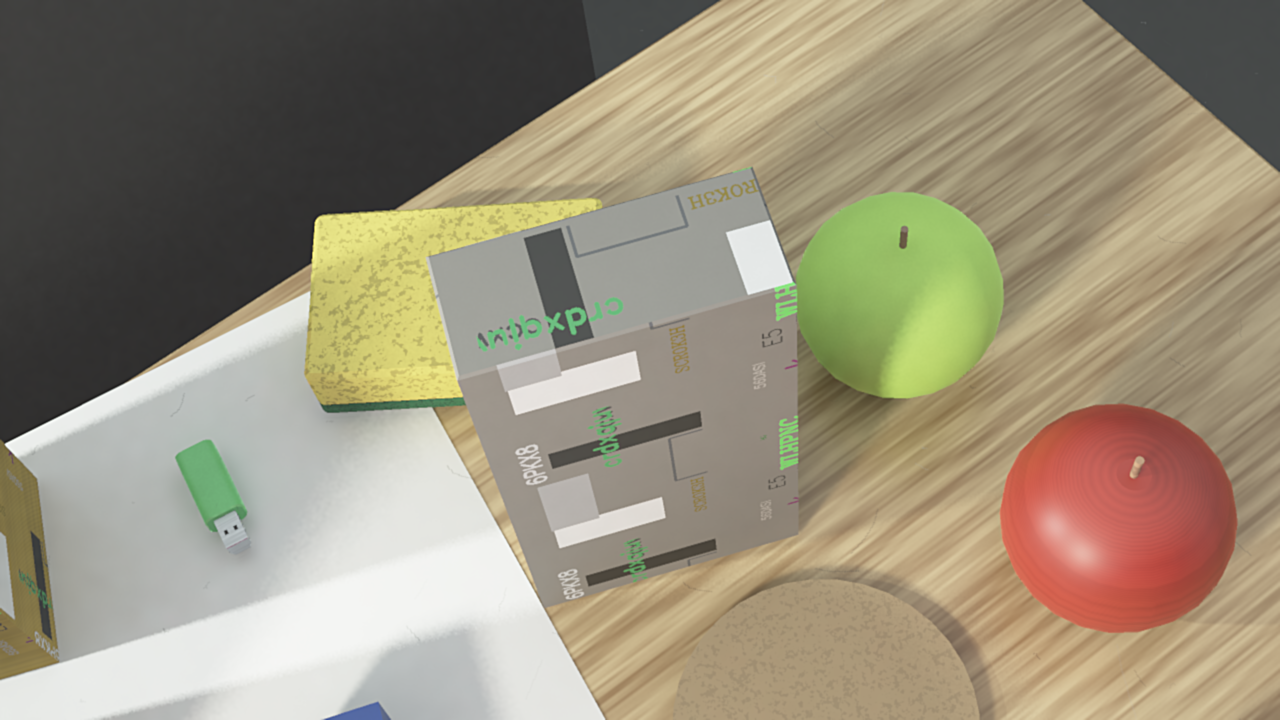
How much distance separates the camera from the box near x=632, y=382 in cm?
46.5 centimeters
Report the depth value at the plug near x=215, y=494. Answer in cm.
60.3 centimeters
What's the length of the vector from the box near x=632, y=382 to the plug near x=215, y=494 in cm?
20.3 centimeters
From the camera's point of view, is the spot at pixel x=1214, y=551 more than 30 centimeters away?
yes
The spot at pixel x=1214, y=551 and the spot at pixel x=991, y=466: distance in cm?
9.2 centimeters
